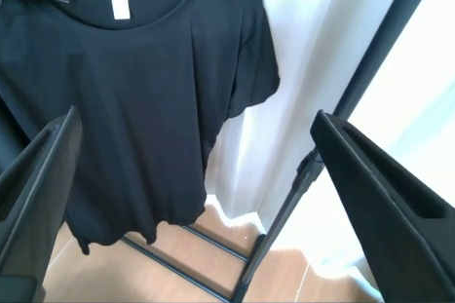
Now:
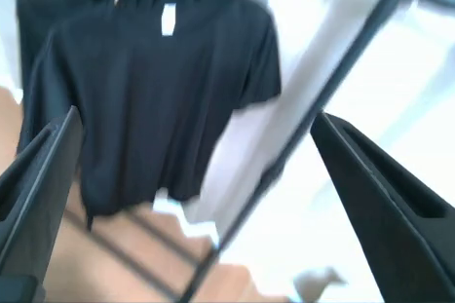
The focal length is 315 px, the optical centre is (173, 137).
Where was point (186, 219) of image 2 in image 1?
[225, 214]
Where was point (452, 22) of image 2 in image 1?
out of view
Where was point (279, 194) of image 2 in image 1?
[320, 182]
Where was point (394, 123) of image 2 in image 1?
out of view
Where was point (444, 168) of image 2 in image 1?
out of view
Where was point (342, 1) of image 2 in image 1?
out of view
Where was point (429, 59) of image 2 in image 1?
out of view
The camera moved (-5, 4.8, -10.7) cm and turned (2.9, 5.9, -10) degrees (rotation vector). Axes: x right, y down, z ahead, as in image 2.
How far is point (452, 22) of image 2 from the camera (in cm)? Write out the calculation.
Same point in image 1: out of view, so can't triangulate
Depth by eye: about 48.5 cm
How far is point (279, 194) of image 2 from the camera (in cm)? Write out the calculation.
Same point in image 1: (320, 182)
Lens distortion: small
With the camera's turn undone = (320, 182) rotated by (-2.9, -5.9, 10) degrees = (273, 218)
Shift in y = 218 - 194 = 24 px
Pixels from centre = 218 - 137 = 81 px
Depth = (focal length * move down - pixels from centre * move ahead) / shift = (315 * 4.8 - 81 * (-10.7)) / 24 = (1512 - (-866.7)) / 24 = 2378.7 / 24 = 99.1 cm
